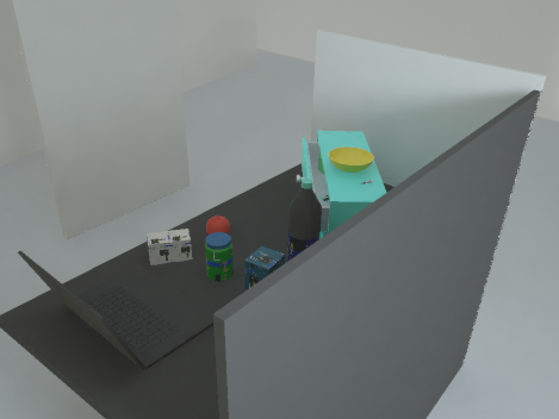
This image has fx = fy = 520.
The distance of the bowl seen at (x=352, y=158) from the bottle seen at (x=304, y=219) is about 0.37 m.
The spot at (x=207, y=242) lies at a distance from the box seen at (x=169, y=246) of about 0.16 m.
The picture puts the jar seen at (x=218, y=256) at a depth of 1.45 m.
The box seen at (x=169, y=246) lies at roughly 1.54 m from the camera.
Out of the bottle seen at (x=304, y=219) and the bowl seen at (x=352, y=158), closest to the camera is the bottle.
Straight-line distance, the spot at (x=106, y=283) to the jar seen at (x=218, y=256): 0.32 m.
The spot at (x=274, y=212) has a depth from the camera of 1.84 m.
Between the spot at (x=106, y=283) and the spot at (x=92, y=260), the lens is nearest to the spot at (x=106, y=283).
